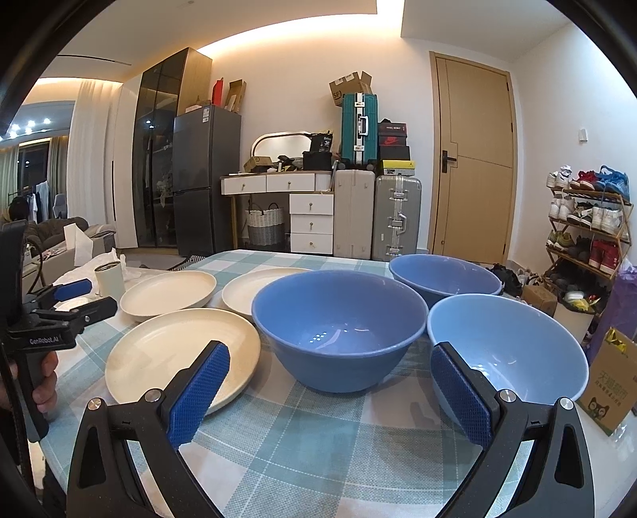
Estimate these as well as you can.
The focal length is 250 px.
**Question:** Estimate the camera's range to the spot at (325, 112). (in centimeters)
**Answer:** ~214 centimetres.

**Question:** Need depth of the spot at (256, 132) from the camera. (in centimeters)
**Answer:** ~234 centimetres.

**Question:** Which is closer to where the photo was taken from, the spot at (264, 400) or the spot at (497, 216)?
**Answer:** The spot at (264, 400).

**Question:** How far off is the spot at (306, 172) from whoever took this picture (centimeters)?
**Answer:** ~194 centimetres.

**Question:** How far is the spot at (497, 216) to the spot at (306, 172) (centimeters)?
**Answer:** ~217 centimetres.

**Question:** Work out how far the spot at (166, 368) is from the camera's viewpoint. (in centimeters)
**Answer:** ~24 centimetres.

